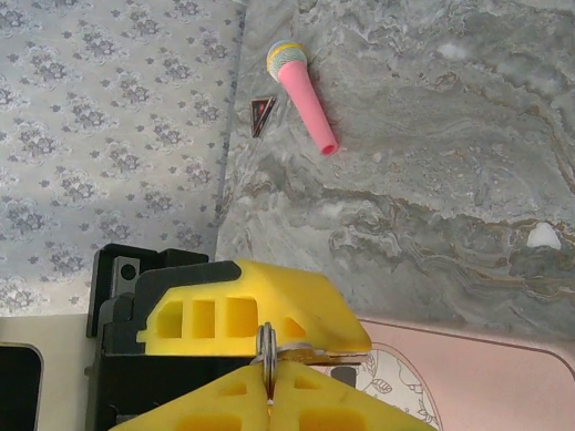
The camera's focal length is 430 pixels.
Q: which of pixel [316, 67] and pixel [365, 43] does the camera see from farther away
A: The farther one is pixel [316, 67].
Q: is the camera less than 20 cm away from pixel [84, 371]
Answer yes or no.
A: yes
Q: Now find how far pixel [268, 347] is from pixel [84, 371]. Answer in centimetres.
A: Approximately 11.0 cm.
